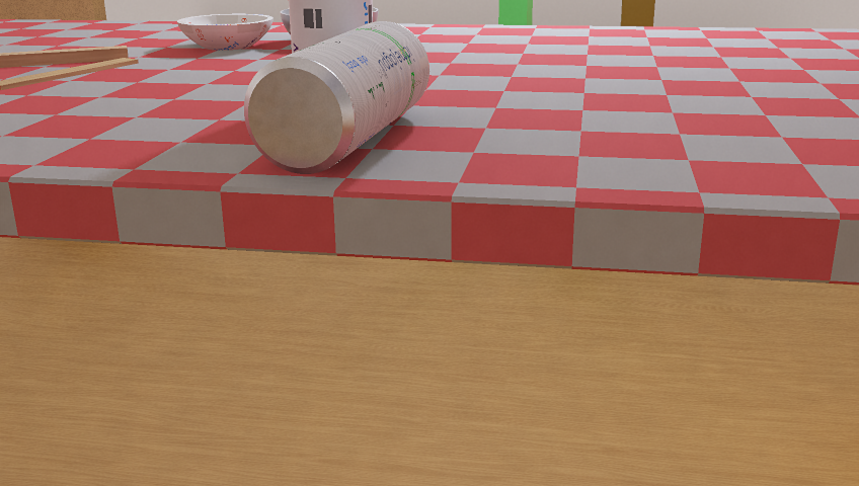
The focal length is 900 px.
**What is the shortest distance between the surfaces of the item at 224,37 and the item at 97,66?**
6 cm.

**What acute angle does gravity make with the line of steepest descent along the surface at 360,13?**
0 deg.

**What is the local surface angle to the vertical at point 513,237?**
0 deg.

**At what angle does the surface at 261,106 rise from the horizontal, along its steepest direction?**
90 deg.

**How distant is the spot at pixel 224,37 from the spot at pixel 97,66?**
11 cm.

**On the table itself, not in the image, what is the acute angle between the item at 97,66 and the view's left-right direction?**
59 deg.

